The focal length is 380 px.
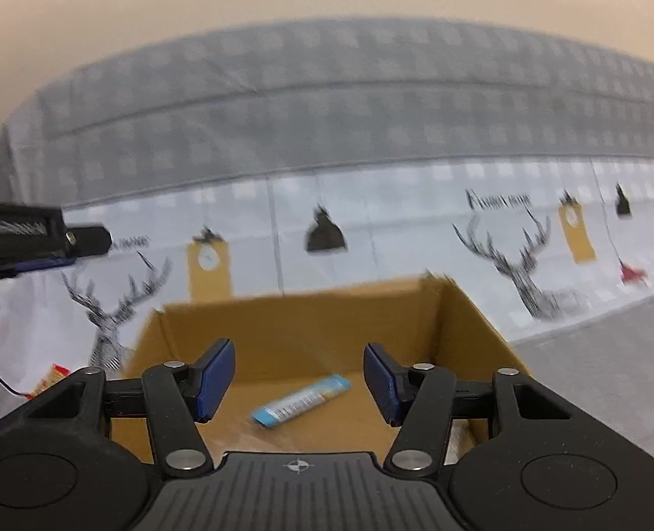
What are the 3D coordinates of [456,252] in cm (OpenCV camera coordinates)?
(19.4, -1.9, 55.5)

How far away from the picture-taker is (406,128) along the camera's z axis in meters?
0.56

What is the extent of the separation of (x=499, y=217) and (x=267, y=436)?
1.565 ft

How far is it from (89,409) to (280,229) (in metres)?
0.48

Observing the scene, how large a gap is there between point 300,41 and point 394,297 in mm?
429

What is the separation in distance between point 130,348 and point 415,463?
0.49m

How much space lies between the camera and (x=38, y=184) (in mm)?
504

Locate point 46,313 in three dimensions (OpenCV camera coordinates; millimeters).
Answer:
(-431, 77, 478)

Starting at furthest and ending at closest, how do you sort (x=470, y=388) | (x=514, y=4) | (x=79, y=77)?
(x=514, y=4) → (x=79, y=77) → (x=470, y=388)

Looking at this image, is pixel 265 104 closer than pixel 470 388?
No

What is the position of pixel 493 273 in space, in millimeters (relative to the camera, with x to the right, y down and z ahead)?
(252, 12, 546)

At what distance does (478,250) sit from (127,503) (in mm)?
581

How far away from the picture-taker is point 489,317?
49.7 cm

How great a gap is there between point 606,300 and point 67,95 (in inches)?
37.29

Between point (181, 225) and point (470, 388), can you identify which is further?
point (181, 225)

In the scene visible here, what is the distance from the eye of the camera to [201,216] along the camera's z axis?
0.53 meters

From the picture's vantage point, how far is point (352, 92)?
547 millimetres

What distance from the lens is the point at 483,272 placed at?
547 mm

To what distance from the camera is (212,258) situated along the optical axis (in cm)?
52.4

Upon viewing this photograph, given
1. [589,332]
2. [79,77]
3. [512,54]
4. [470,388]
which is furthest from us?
[512,54]

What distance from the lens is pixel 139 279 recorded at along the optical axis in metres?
0.51

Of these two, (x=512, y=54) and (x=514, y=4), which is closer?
(x=512, y=54)

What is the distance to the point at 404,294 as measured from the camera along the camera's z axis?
1.155 ft
